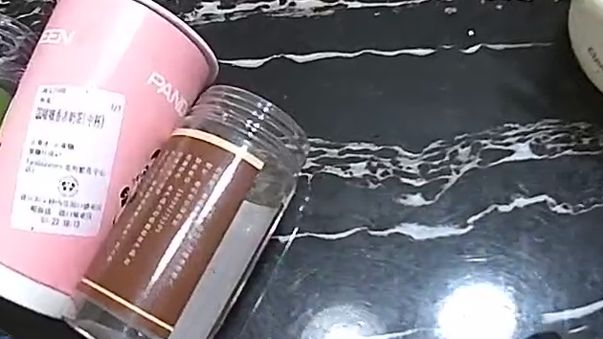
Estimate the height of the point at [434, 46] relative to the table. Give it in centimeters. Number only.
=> 0.0
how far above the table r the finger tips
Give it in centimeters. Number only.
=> 14.1
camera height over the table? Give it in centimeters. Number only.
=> 27.4
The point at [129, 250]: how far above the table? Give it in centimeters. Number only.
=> 5.9
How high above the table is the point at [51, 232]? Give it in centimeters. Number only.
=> 5.9
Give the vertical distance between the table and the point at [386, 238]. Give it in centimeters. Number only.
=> 0.0
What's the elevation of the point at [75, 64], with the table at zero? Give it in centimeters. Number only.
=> 7.8
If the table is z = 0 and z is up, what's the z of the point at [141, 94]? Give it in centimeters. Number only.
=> 6.4
